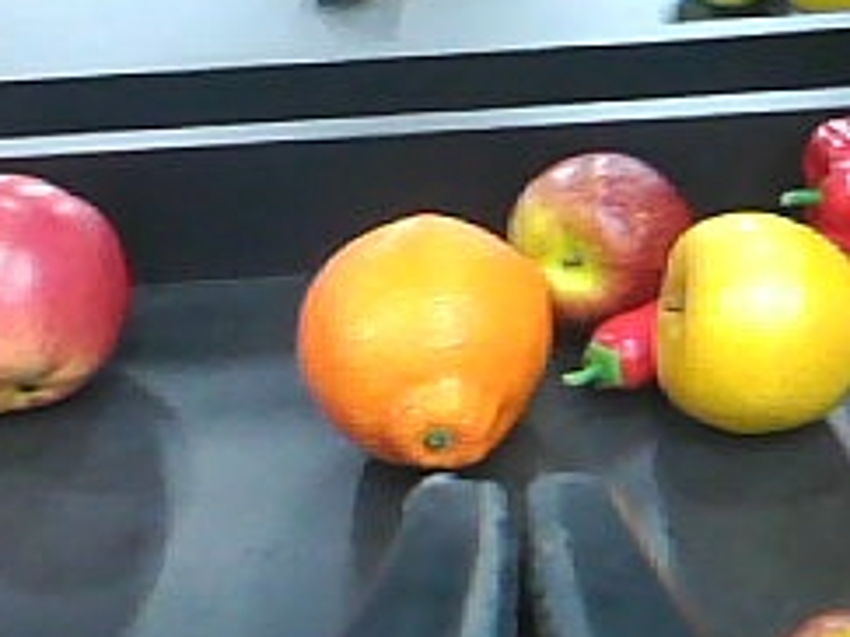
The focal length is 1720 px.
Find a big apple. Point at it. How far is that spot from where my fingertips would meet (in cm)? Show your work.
Where the fingertips would meet: at (513, 613), depth ≈ 12.0 cm
Big apple: at (8, 281), depth ≈ 67.6 cm
Ahead = object depth − fingertip depth = 67.6 − 12.0 = 55.6 cm
Right of the fingertips ≈ -19.6 cm
Down from the fingertips ≈ 0.9 cm
Straight-line distance = √(ahead² + right² + down²) = √(55.6² + (-19.6)² + 0.9²) = 59.0 cm
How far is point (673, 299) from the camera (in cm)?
65.1
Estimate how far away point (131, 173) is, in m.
0.795
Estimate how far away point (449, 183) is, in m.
0.796
